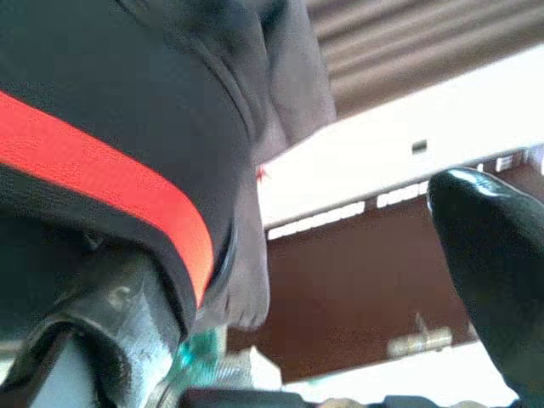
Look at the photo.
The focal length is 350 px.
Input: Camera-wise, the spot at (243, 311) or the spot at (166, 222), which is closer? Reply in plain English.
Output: The spot at (166, 222) is in front.
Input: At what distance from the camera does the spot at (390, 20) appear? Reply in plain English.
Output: 110.7 cm.
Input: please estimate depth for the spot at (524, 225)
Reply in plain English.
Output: I'd say 6.7 cm.
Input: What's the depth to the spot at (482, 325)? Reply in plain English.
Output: That's 7.3 cm.
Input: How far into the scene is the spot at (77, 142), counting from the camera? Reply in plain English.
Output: Looks like 6.5 cm.
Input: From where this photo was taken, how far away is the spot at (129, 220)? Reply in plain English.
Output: Roughly 6.3 cm from the viewpoint.
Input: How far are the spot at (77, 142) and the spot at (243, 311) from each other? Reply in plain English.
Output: ~82.5 cm
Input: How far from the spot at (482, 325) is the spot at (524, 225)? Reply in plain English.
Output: About 2.3 cm.
